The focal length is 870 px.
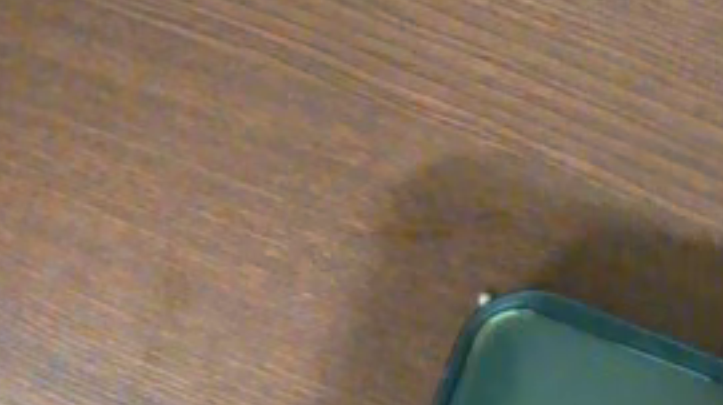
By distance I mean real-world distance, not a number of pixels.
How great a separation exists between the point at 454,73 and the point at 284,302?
4.10 inches

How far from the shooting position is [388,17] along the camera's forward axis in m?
0.323

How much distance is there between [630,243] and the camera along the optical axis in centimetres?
30.8

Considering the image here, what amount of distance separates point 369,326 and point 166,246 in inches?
3.13

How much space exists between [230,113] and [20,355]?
0.118m

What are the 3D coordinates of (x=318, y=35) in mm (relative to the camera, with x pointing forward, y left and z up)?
(324, 15, 60)

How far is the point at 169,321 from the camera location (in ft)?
1.046

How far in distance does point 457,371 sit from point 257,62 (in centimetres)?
13.4

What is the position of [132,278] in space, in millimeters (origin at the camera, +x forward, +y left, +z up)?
(321, 83, -28)

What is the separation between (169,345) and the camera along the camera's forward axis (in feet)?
1.043

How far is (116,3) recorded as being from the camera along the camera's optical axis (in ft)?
1.085

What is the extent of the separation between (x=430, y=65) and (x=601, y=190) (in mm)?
77

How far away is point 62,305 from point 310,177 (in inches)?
4.02

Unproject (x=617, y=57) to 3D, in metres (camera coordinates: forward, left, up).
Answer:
(0.315, -0.094, 0.053)

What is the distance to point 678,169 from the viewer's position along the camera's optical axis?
31.0 centimetres

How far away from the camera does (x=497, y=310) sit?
301mm

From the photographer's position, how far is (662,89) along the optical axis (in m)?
0.313

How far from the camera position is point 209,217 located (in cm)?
32.1
